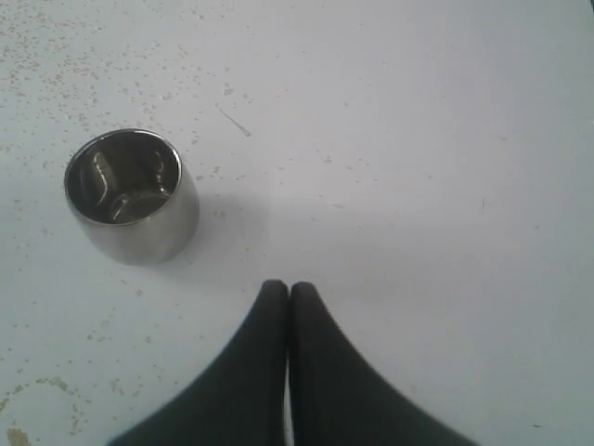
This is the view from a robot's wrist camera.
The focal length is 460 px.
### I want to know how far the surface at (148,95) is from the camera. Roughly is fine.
44 cm.

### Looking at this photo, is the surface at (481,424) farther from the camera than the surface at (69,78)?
No.

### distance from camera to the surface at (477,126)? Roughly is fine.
42 cm.

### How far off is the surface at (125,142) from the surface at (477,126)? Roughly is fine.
30 cm.

